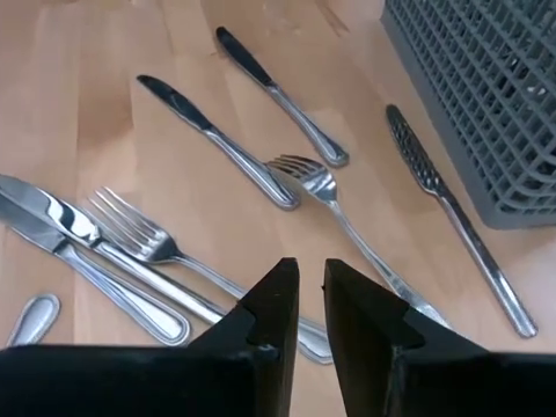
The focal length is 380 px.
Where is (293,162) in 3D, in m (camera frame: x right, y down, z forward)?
(0.012, -0.036, 0.298)

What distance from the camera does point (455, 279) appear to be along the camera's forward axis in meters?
0.260

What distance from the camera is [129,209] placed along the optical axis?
274 mm

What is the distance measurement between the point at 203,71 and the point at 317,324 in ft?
0.903

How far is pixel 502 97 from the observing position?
0.258m

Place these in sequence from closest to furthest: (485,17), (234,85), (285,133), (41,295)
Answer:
(41,295) < (485,17) < (285,133) < (234,85)

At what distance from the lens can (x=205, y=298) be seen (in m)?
0.240

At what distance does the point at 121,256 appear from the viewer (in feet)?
0.818

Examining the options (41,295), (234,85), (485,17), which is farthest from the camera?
(234,85)

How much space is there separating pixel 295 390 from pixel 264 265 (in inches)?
3.18

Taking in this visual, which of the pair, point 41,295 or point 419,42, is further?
point 419,42

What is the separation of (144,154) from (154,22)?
0.679 ft

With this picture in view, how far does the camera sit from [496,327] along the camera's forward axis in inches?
9.51

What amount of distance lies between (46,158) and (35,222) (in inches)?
2.64

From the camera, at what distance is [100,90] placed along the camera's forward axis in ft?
1.149

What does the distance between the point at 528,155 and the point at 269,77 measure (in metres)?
0.233

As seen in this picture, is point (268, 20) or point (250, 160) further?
point (268, 20)

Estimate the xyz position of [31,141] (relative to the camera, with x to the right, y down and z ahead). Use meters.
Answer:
(-0.208, -0.056, 0.307)

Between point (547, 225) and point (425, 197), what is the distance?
92 millimetres

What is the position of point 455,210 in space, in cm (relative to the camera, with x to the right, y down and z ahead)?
(13.6, 0.1, 29.1)

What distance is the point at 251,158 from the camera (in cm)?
31.0

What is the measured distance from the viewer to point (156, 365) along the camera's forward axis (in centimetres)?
3.4

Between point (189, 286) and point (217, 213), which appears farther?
point (217, 213)
